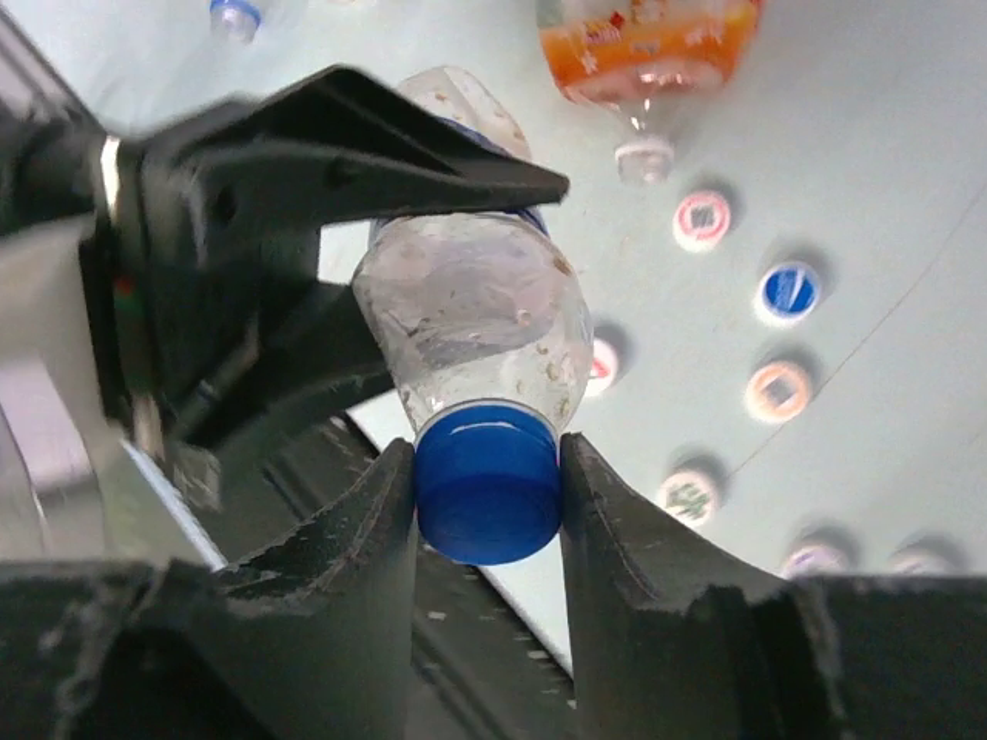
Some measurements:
Across the image, toward the orange bottle, which way does the blue cap seen at (x=485, y=454) need to go? Left or right? Answer: Right.
Does the gripper overshoot the orange bottle with its fingertips when it advances 6 inches in its pointing direction? Answer: No.
Picture-wise, does getting the blue cap seen at (x=485, y=454) to the orange bottle require moving it down or up? Answer: Up.
Is the orange bottle closer to the camera than the blue cap seen at (x=485, y=454)? Answer closer if so, farther if not. Answer: Farther.
